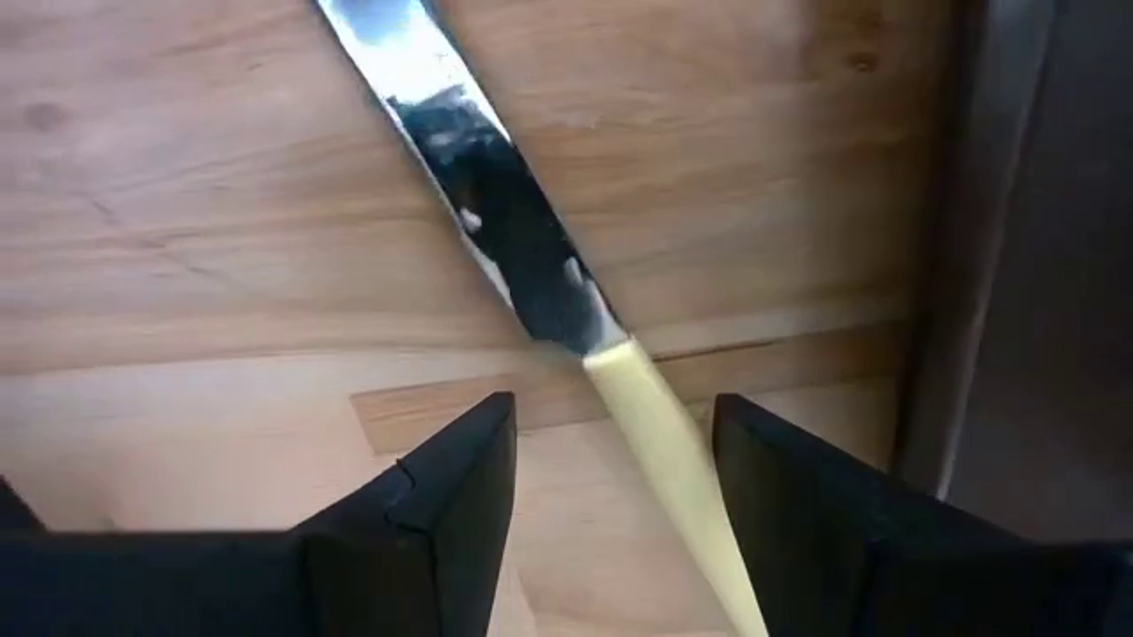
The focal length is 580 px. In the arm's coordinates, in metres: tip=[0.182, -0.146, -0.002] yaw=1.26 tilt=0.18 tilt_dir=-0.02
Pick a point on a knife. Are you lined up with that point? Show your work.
Knife: pixel (530, 291)
Where the gripper would land: (623, 423)
Offset right in the picture ≈ -0.016 m
Offset up in the picture ≈ 0.028 m
Picture right, in the arm's axes = (cos(yaw), sin(yaw)) = (cos(1.26), sin(1.26)) = (0.306, 0.952)
Picture up, in the arm's axes = (-sin(yaw), cos(yaw)) = (-0.952, 0.306)
Move = offset right × picture right + offset up × picture up = -0.016 × (0.306, 0.952) + 0.028 × (-0.952, 0.306) = (-0.032, -0.007) m
Goal = tip + move = (0.182, -0.146) + (-0.032, -0.007) = (0.150, -0.153) m
Distance to move = √((-0.032)² + (-0.007)²) = 0.033 m
Lined up (within 0.02 m)? 0.033 ≥ 0.02, so no
